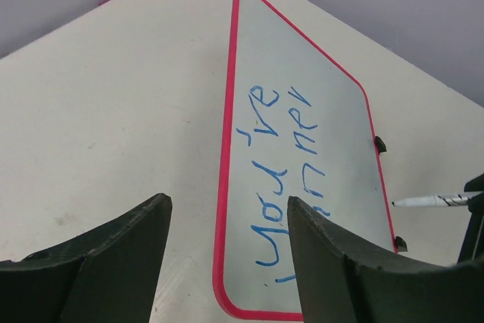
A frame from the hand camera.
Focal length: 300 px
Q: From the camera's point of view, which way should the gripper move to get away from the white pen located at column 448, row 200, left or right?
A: left
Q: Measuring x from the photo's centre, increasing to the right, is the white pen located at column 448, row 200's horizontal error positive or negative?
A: positive
